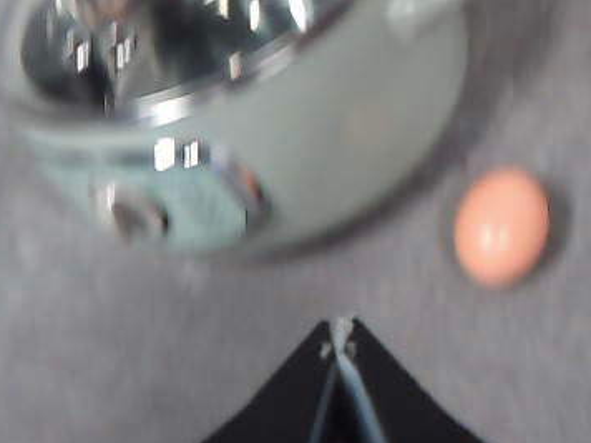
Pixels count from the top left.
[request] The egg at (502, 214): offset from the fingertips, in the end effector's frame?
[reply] right 0.075 m / down 0.060 m / forward 0.200 m
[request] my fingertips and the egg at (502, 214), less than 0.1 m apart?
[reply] no
